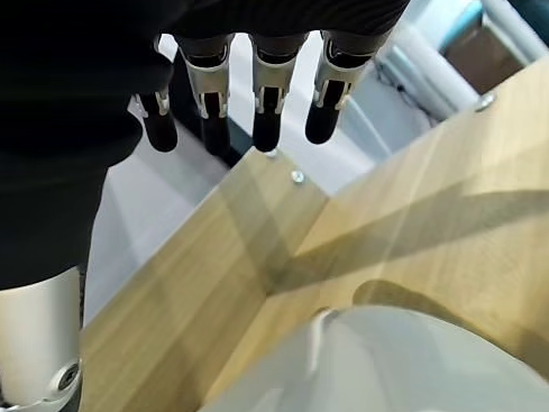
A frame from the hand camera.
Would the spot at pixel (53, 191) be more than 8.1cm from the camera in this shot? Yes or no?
no

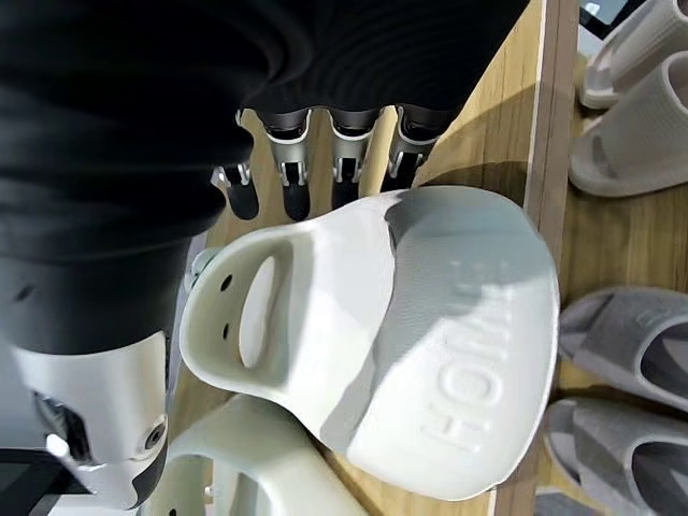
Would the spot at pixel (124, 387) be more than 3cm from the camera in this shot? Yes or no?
yes

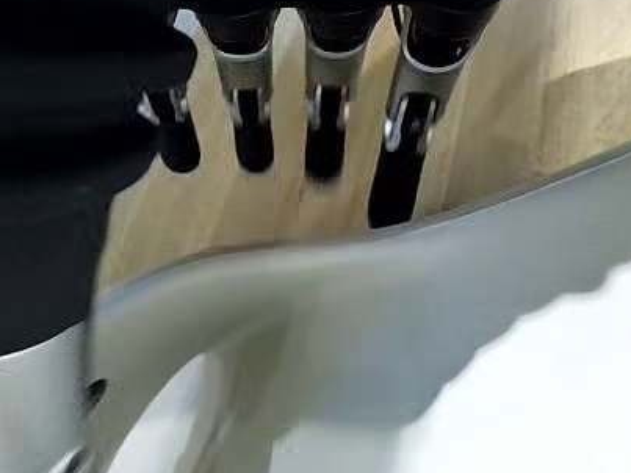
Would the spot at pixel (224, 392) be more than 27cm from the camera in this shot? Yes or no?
no

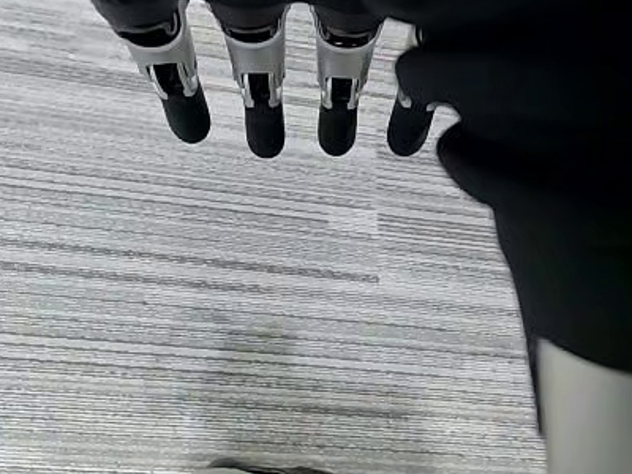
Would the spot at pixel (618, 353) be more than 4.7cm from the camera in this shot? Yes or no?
yes

